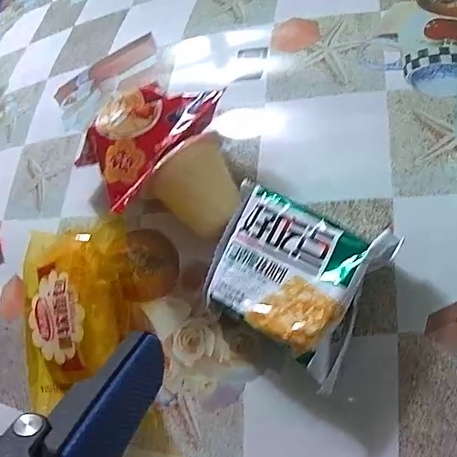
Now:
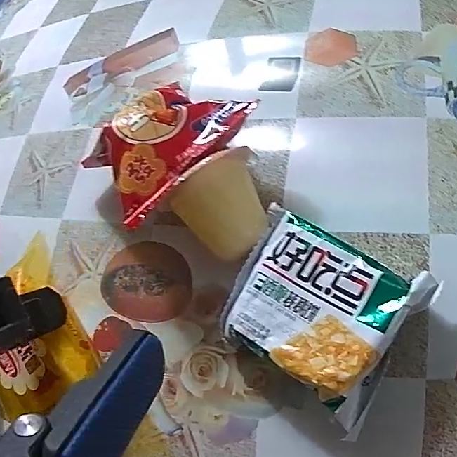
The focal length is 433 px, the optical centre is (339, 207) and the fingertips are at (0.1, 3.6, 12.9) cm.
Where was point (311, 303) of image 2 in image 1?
[280, 266]
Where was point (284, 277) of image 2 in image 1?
[255, 245]
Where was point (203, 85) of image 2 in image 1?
[181, 82]
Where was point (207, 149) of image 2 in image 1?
[180, 137]
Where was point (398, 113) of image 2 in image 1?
[359, 89]
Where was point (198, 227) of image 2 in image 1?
[178, 209]
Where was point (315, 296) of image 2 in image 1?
[283, 259]
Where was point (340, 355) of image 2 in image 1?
[308, 311]
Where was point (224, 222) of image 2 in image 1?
[200, 201]
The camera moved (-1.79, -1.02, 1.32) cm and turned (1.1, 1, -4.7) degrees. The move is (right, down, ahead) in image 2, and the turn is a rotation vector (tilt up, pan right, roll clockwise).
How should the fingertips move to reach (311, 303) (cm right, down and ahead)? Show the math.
In image 1: (280, 266)
Lens distortion: small
Without the rotation = (280, 266) rotated by (-1.1, -1, 4.7) degrees = (267, 269)
Shift in x = 267 - 311 = -44 px
Pixels from centre = 267 - 339 = -72 px
Depth = (focal length * move right - pixels from centre * move ahead) / shift = (433 * (-1.79) - (-72) * 1.32) / (-44) = (-775.07 - (-95.04)) / (-44) = -680.03 / (-44) = 15.5 cm
Right of the camera = (x - centre x) * depth / focal length = (311 - 339) * 15.5 / 433 = -1.0 cm
Down from the camera = (y - centre y) * depth / focal length = (303 - 207) * 15.5 / 433 = 3.4 cm
Offset = (right, down, depth) - fingertips = (-1.0, 3.4, 15.5) - (0.1, 3.6, 12.9) = (-1.1, -0.2, 2.6) cm
Would closing now pinch that exact spot? no
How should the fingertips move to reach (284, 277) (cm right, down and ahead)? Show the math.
In image 1: (255, 245)
Lens distortion: small
Without the rotation = (255, 245) rotated by (-1.1, -1, 4.7) degrees = (244, 246)
Shift in x = 244 - 284 = -40 px
Pixels from centre = 244 - 339 = -95 px
Depth = (focal length * move right - pixels from centre * move ahead) / shift = (433 * (-1.79) - (-95) * 1.32) / (-40) = (-775.07 - (-125.4)) / (-40) = -649.67 / (-40) = 16.2 cm
Right of the camera = (x - centre x) * depth / focal length = (284 - 339) * 16.2 / 433 = -2.1 cm
Down from the camera = (y - centre y) * depth / focal length = (277 - 207) * 16.2 / 433 = 2.6 cm
Offset = (right, down, depth) - fingertips = (-2.1, 2.6, 16.2) - (0.1, 3.6, 12.9) = (-2.2, -1.0, 3.3) cm
Would closing now pinch that exact spot? no
